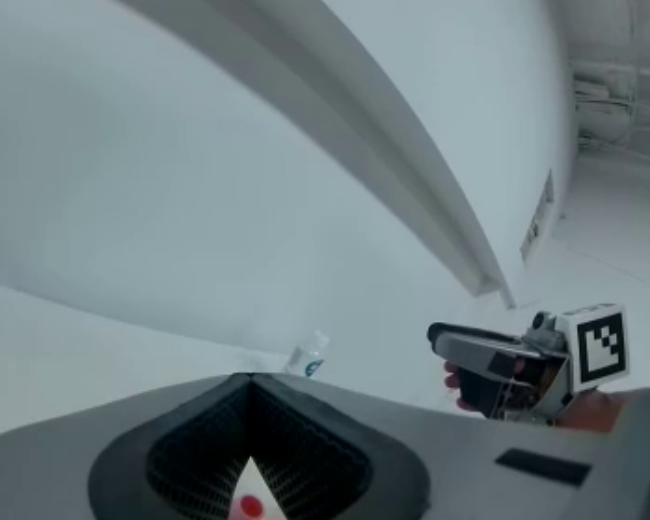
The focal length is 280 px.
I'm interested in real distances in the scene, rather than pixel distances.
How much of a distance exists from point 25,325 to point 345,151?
805mm

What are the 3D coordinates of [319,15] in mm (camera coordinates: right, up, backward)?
(16, 452, -427)

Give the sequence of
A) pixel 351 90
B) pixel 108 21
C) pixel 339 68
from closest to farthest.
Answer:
pixel 108 21, pixel 339 68, pixel 351 90

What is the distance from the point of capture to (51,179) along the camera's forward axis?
13.06 inches

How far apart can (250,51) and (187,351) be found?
0.662m

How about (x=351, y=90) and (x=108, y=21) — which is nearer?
(x=108, y=21)

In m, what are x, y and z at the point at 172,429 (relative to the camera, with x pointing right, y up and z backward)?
(-0.035, -0.043, -0.057)

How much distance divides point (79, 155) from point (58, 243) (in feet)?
0.577

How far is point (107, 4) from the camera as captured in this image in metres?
0.279

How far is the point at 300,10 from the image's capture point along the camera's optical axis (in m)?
0.425

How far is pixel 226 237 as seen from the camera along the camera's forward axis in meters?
0.607

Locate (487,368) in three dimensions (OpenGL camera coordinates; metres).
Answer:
(0.148, -0.096, -0.244)

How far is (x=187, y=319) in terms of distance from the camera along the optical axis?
61.8cm

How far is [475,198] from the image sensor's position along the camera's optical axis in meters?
0.974

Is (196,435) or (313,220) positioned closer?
(196,435)

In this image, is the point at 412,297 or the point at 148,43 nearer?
the point at 148,43

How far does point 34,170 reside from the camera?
12.03 inches

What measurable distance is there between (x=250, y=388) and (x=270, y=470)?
0.032 m

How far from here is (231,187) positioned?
571mm

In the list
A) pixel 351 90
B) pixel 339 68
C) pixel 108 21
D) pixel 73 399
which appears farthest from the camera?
pixel 351 90

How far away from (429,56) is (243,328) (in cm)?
84.7

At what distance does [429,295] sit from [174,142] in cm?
127.2

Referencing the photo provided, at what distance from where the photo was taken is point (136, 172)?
43.1 cm
